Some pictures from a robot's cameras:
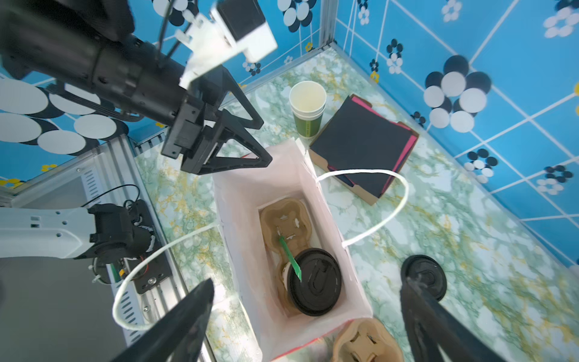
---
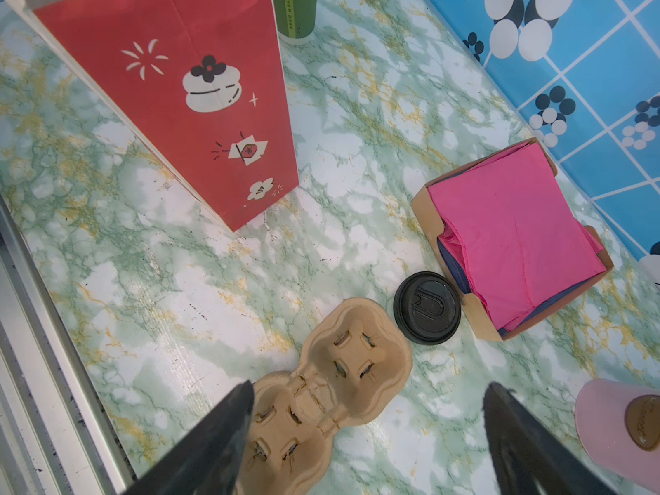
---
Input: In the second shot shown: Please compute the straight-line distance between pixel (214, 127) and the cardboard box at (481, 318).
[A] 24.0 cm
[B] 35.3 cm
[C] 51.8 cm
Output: [B]
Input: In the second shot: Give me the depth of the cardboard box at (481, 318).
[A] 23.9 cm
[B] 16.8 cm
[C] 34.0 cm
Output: [C]
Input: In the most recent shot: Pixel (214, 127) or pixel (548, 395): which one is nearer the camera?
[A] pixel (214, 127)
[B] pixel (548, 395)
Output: [A]
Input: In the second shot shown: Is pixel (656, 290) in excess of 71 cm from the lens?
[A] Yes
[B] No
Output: [B]
